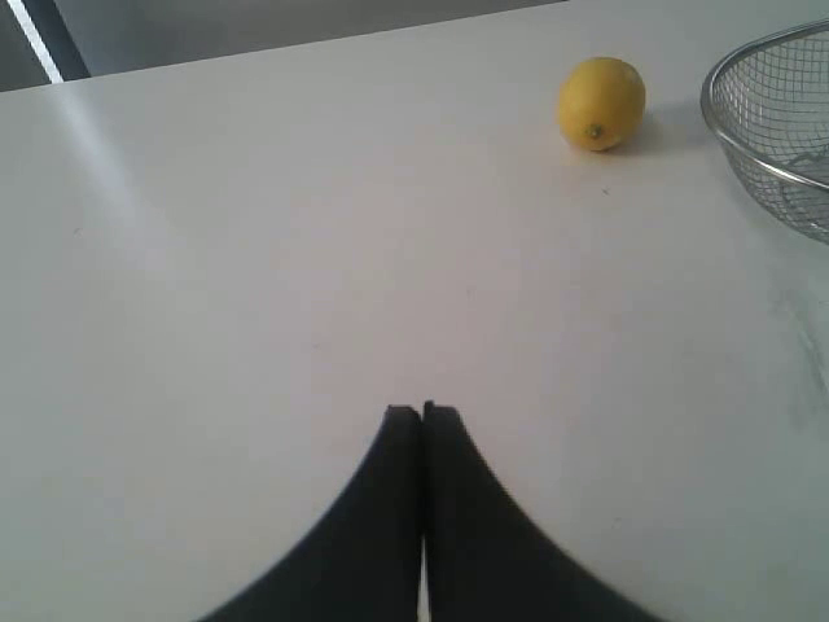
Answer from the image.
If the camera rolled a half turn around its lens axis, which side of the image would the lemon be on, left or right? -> left
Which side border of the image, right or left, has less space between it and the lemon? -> right
